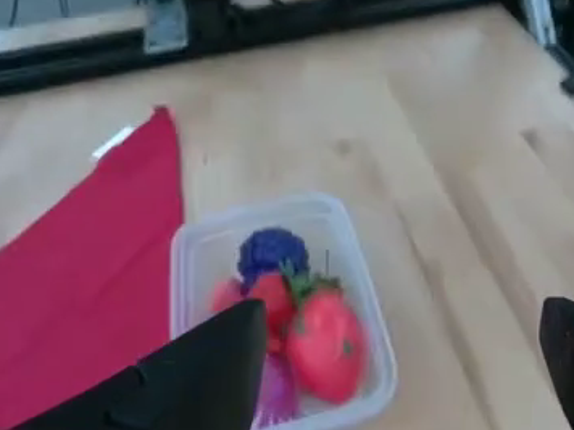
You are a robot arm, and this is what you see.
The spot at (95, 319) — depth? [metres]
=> 0.399 metres
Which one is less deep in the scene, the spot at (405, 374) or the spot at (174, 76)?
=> The spot at (405, 374)
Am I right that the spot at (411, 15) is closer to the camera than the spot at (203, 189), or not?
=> No
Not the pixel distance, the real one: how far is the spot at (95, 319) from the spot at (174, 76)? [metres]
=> 0.337 metres
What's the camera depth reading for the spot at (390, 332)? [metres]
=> 0.349 metres
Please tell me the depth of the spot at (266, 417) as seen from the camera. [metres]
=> 0.284 metres
